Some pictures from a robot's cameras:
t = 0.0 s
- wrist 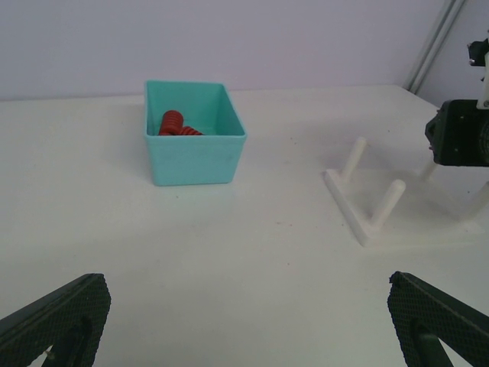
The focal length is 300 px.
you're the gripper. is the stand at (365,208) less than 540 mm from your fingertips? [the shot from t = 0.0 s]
yes
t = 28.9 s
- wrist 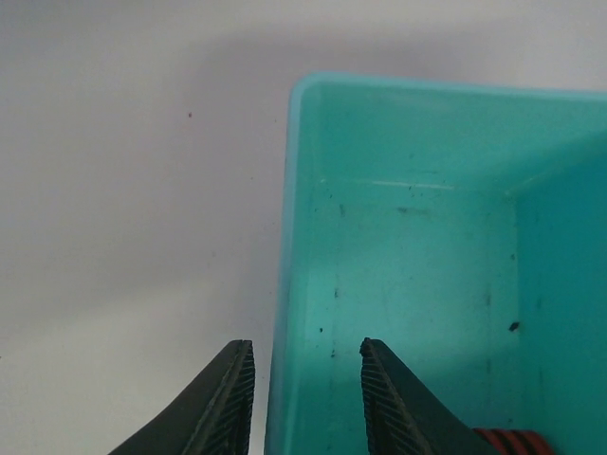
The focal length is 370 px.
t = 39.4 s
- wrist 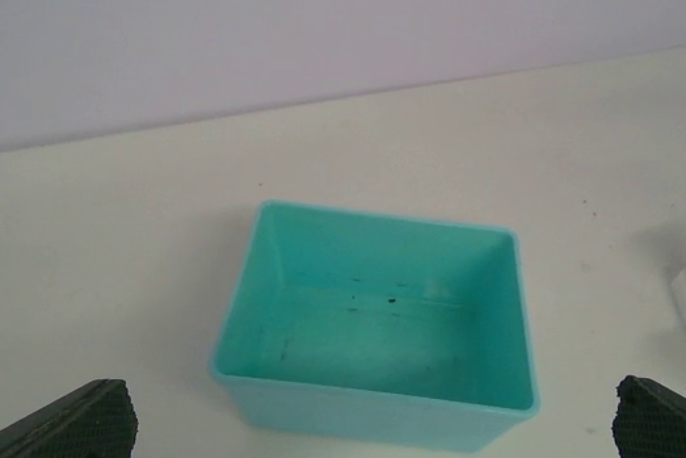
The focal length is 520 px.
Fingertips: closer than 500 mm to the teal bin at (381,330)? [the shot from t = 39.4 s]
yes
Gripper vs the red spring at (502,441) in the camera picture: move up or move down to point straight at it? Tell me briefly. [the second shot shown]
Down in the wrist-cam view.
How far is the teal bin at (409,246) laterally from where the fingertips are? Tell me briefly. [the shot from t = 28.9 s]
Maybe 46 mm right.
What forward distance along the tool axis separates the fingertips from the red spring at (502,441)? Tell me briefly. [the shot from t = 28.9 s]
Something like 18 mm.
